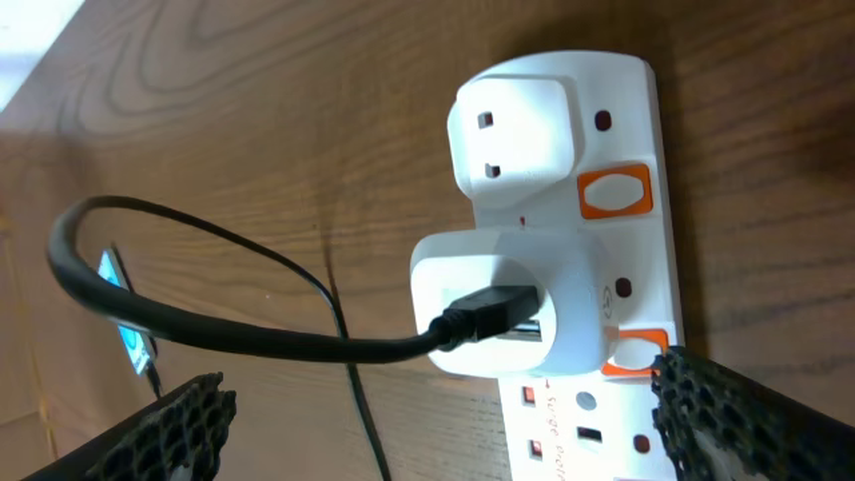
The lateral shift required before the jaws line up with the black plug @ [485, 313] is 1.5 cm right.
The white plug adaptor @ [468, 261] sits 5.1 cm from the gripper's fingertips.
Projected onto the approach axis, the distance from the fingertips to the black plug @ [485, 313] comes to 1.6 cm.
